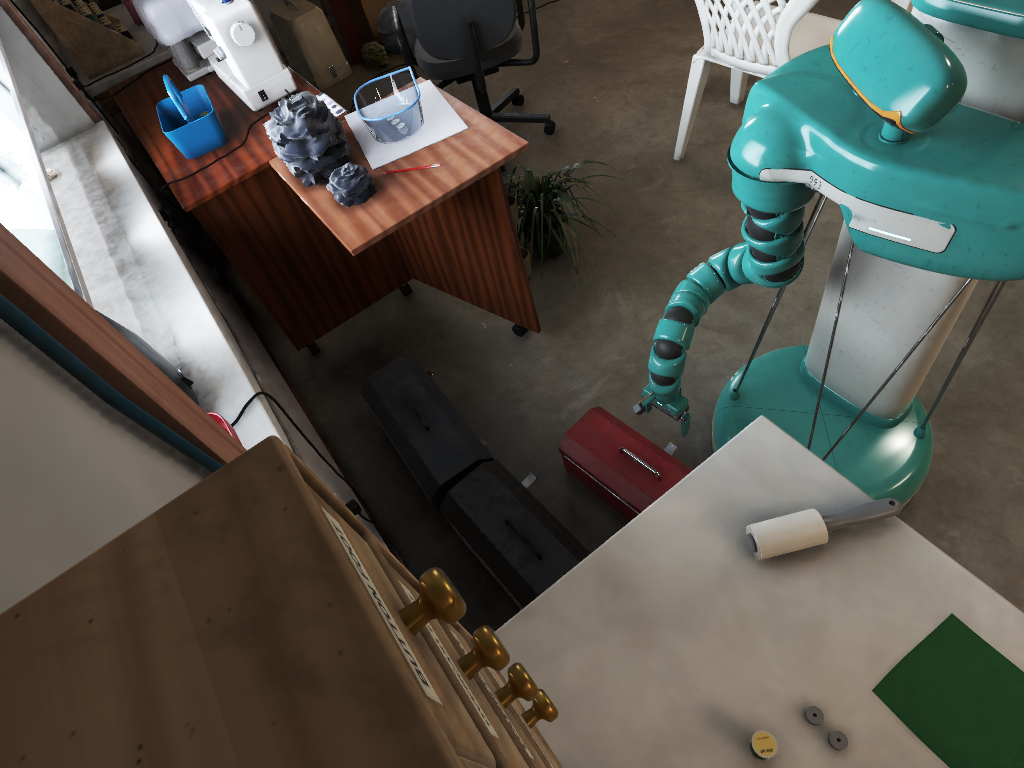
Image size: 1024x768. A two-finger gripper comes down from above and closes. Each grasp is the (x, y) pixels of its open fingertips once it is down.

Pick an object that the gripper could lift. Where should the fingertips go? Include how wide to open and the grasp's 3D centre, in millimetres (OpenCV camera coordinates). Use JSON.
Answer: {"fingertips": [[745, 729], [777, 764]], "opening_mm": 50, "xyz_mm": [316, 459, 780]}

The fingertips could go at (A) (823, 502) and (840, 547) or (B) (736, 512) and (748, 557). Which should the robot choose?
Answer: A

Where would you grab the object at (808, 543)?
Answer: [[797, 505], [825, 556]]

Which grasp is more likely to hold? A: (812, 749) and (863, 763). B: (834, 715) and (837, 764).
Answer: B

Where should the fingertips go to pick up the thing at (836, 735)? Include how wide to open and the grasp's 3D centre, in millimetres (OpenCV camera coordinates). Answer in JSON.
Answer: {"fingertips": [[813, 734], [863, 747]], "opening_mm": 57, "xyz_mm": [412, 451, 778]}

